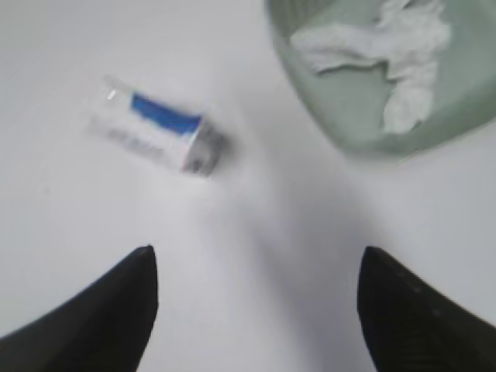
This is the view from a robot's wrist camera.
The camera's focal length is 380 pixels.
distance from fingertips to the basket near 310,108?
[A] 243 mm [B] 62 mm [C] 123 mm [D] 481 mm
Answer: A
